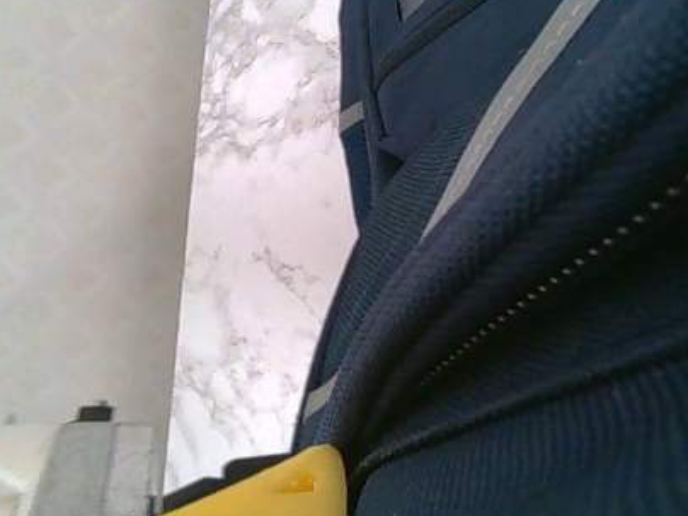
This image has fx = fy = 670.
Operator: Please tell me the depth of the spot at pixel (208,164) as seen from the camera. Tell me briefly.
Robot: Maybe 61.3 centimetres.
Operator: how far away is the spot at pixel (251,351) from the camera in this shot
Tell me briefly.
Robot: Depth: 53.0 centimetres.
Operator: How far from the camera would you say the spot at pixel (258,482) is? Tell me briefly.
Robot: 8.1 centimetres from the camera.
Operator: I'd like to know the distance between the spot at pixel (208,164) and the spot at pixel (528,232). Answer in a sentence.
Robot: The distance is about 56.9 centimetres.
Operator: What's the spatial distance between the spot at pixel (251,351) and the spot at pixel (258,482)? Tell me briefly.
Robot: Looks like 45.6 centimetres.
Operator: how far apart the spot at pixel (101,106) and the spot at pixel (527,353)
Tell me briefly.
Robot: Somewhere around 64.2 centimetres.
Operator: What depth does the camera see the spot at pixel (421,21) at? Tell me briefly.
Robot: Close to 27.6 centimetres.
